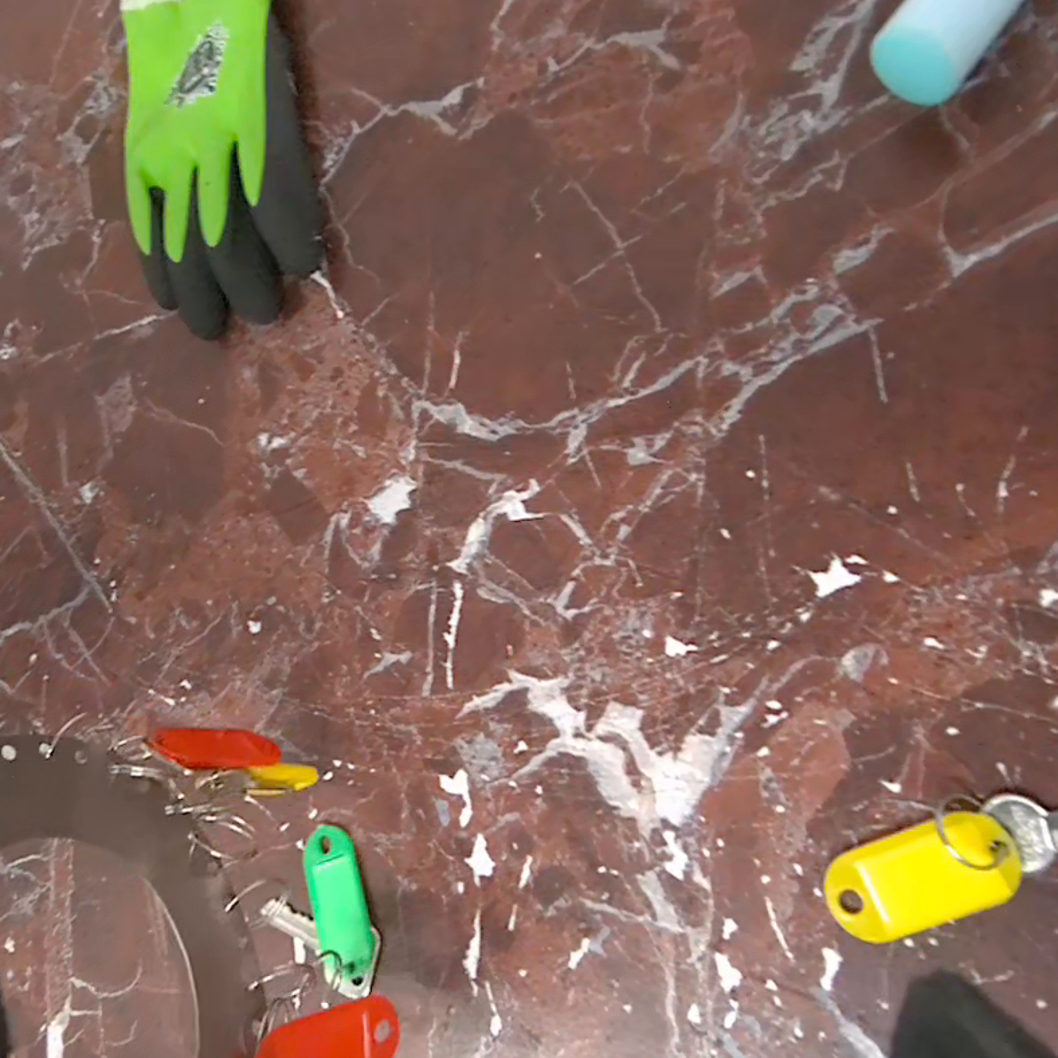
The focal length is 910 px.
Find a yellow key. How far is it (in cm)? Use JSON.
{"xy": [939, 870], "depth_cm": 23.4}
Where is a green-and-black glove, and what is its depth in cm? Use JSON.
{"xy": [222, 188], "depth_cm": 38.5}
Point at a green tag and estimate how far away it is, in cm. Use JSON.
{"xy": [339, 909], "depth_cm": 31.7}
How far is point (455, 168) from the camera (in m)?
0.354
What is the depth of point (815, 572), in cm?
26.5
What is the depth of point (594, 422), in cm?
30.8
